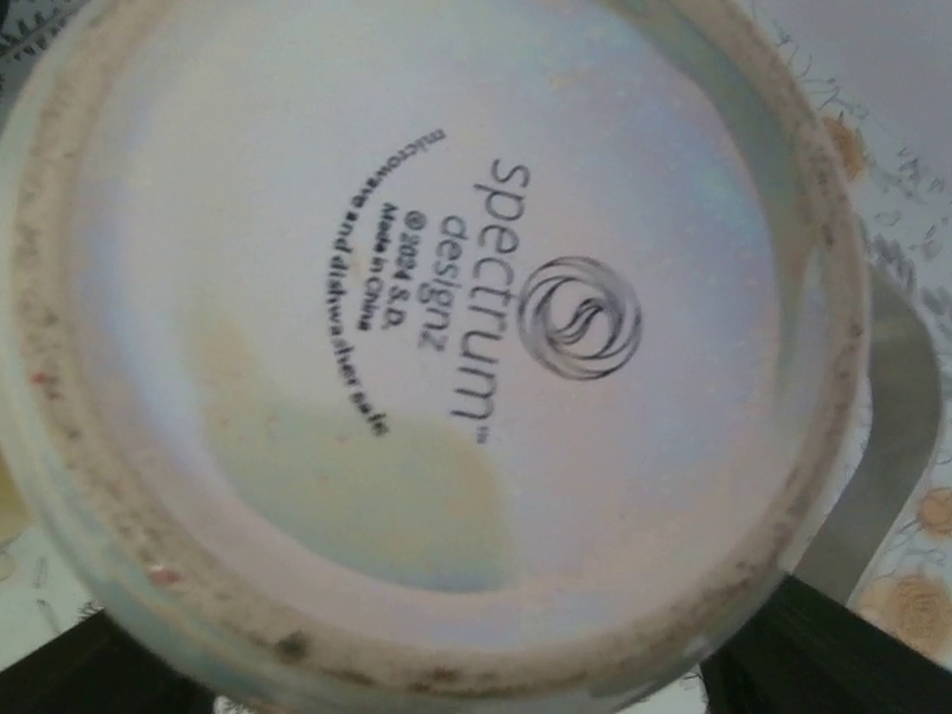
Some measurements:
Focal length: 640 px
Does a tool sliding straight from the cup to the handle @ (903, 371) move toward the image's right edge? Yes.
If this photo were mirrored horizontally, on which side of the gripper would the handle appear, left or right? Left.
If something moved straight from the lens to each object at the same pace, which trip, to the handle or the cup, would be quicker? The cup.
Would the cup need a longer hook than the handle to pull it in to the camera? No.
